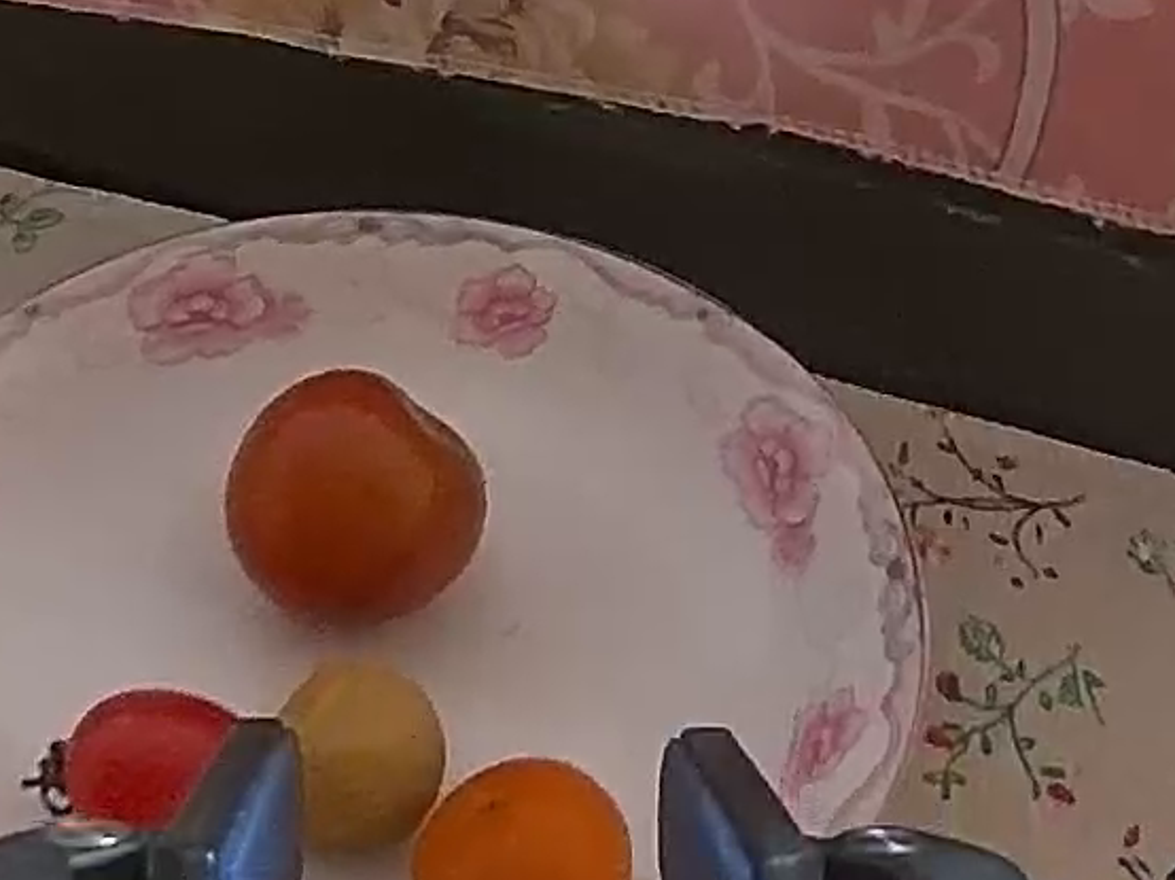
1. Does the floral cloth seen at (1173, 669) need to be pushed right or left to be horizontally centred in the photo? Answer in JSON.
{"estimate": "left"}
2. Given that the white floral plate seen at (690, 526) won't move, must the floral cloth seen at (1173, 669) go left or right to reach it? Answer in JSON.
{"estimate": "left"}
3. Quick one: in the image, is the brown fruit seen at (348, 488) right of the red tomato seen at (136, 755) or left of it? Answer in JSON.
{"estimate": "right"}
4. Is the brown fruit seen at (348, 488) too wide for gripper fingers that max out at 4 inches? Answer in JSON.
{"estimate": false}
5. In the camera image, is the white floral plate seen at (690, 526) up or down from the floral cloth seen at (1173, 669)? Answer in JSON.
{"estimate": "up"}
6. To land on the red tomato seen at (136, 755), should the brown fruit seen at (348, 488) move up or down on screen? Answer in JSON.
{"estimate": "down"}
